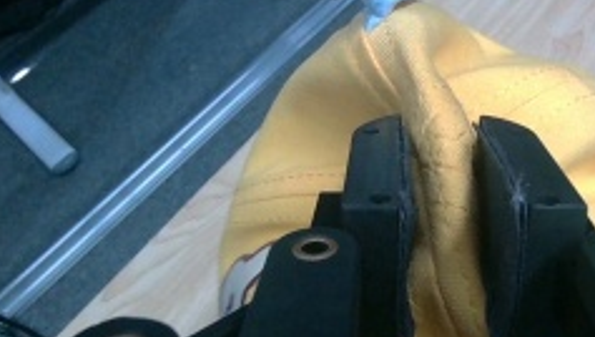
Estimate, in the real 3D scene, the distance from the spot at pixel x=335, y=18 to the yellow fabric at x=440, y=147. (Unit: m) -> about 1.370 m
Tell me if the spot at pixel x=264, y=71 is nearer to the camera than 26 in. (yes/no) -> no
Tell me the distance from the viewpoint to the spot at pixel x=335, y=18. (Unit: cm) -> about 140.6 cm
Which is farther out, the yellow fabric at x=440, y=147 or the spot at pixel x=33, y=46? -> the spot at pixel x=33, y=46
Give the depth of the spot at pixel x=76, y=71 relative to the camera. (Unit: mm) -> about 1577 mm
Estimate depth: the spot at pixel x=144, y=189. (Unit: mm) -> about 1287 mm
